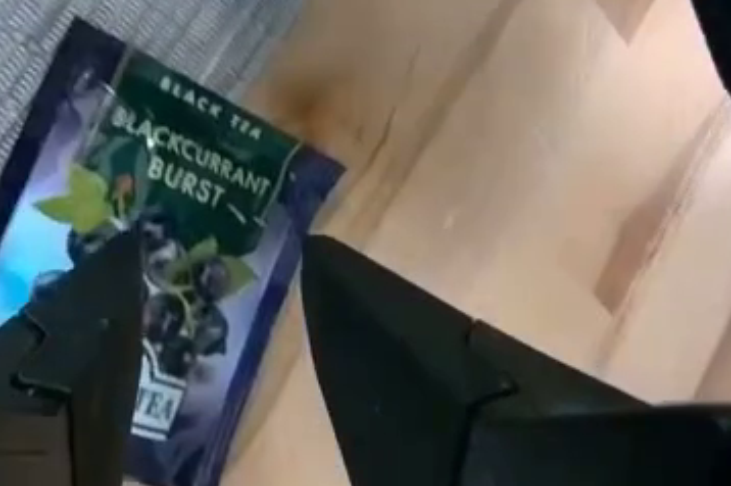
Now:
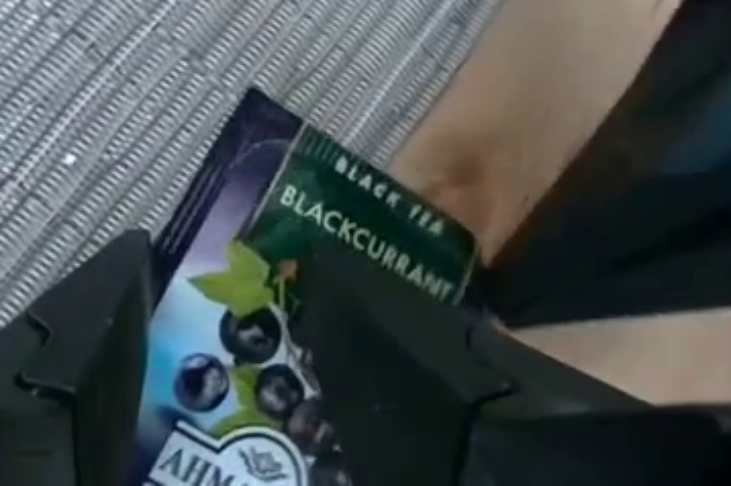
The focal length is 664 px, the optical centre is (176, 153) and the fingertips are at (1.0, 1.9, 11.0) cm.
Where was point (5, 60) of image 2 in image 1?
out of view
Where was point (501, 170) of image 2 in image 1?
[341, 103]
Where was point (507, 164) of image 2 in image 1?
[345, 97]
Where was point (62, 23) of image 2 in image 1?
out of view
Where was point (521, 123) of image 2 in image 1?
[355, 65]
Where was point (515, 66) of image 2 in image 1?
[342, 23]
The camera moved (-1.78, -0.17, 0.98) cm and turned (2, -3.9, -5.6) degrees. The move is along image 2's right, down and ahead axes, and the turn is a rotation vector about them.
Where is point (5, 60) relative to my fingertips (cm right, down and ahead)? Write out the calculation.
Same point in image 1: out of view, so can't triangulate
Estimated depth: about 9.6 cm
Right of the camera = (x - centre x) * depth / focal length = (5 - 176) * 9.6 / 664 = -2.5 cm
Down from the camera = (y - centre y) * depth / focal length = (60 - 153) * 9.6 / 664 = -1.3 cm
From the fingertips = (right, down, depth) - fingertips = (-2.5, -1.3, 9.6) - (1.0, 1.9, 11.0) = (-3.5, -3.2, -1.4) cm
Between the fingers? no
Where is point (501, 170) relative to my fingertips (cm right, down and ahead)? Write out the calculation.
Same point in image 1: (341, 103)
Lens distortion: small
Corrected for the turn = (341, 103) rotated by (-2, 3.9, 5.6) degrees = (393, 144)
Shift in x = 393 - 501 = -108 px
Pixels from centre = 393 - 176 = 217 px
Depth = (focal length * move right - pixels from centre * move ahead) / shift = (664 * (-1.78) - 217 * 0.98) / (-108) = (-1181.92 - 212.66) / (-108) = -1394.58 / (-108) = 12.9 cm
Right of the camera = (x - centre x) * depth / focal length = (501 - 176) * 12.9 / 664 = 6.3 cm
Down from the camera = (y - centre y) * depth / focal length = (170 - 153) * 12.9 / 664 = 0.3 cm
From the fingertips = (right, down, depth) - fingertips = (6.3, 0.3, 12.9) - (1.0, 1.9, 11.0) = (5.3, -1.6, 1.9) cm
Between the fingers? no
